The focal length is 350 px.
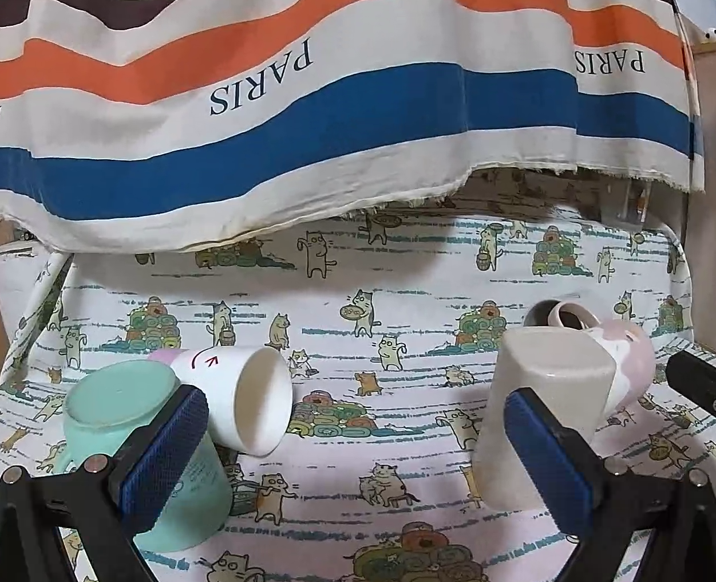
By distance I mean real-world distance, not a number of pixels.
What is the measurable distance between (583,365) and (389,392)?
0.193 meters

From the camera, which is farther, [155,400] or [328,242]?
[328,242]

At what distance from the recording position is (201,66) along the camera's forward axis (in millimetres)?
286

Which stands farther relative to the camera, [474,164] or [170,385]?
[474,164]

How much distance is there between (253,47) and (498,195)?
1.289 ft

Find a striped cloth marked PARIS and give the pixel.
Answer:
(263, 75)

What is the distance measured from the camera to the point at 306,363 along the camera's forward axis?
1.199 ft

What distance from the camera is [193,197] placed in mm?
287

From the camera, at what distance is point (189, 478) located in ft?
0.482

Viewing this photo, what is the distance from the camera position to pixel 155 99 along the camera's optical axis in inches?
11.47

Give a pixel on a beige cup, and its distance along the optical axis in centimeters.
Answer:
(559, 382), 15.0 centimeters

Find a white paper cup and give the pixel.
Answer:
[246,396]

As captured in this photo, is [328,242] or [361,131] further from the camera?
[328,242]

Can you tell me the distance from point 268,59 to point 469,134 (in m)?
0.215

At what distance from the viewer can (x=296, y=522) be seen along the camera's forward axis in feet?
0.570

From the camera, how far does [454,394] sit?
312 millimetres

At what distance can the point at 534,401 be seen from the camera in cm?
9.8

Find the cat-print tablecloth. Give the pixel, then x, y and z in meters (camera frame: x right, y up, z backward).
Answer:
(355, 487), at (-0.002, -0.129, -0.205)

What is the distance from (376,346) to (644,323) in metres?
0.427

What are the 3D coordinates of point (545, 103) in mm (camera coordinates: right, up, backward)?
(195, 193, -289)

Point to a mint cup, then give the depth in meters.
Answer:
(125, 419), 0.129 meters

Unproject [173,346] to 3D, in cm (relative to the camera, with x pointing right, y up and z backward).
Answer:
(-21.1, -6.4, -36.2)
